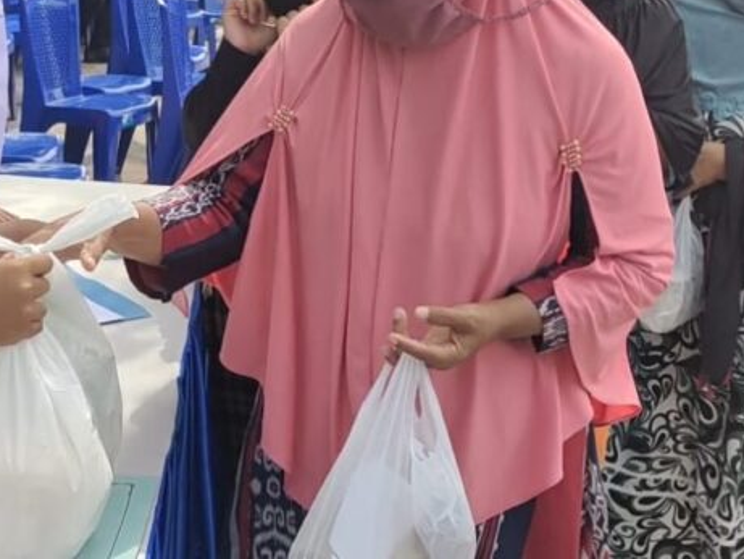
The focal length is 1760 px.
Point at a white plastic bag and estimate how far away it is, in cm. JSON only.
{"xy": [680, 278], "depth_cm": 316.3}
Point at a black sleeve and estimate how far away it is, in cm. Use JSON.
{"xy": [667, 84], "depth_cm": 313.6}
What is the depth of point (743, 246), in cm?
314.6
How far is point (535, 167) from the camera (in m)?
2.461
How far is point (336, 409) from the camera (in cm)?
254.9
